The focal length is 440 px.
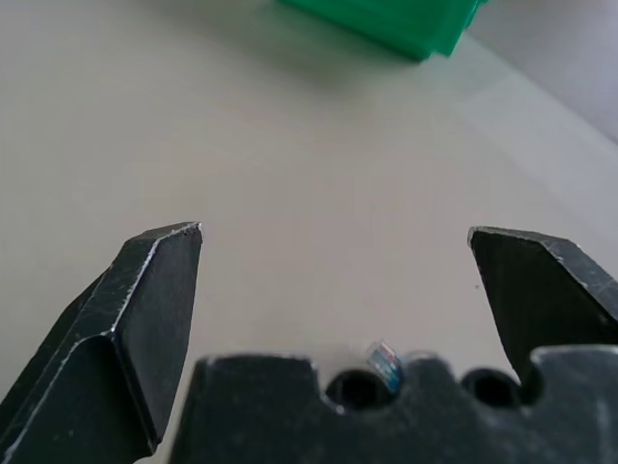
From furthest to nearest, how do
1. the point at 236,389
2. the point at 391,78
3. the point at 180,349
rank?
the point at 391,78 → the point at 180,349 → the point at 236,389

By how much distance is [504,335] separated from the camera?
0.09 meters

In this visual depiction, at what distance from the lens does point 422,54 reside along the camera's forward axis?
0.23m

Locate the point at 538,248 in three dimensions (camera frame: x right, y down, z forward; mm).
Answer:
(40, 3, 75)

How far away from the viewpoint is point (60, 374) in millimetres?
53

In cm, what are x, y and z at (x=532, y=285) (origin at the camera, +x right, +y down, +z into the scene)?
(4.0, 1.0, 7.8)

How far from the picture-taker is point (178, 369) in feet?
0.26

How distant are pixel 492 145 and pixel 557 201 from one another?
3.9cm

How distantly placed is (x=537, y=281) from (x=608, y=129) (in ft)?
0.66

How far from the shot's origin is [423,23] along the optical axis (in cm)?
21.1

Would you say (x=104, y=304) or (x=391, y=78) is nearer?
(x=104, y=304)

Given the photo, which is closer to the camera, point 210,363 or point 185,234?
point 210,363

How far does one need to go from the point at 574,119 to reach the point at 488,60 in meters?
0.06

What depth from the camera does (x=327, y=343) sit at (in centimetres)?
13.3

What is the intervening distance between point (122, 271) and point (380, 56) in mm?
209

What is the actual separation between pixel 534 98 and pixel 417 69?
0.212 ft

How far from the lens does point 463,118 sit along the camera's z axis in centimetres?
21.7

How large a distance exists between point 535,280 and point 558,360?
0.03 m

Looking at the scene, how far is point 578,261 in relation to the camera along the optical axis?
0.231 feet

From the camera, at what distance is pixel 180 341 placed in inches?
3.26

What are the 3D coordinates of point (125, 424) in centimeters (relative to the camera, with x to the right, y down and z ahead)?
(-2.7, 2.8, 6.4)

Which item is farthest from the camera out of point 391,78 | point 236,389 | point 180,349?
point 391,78

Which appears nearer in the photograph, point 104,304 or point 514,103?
point 104,304
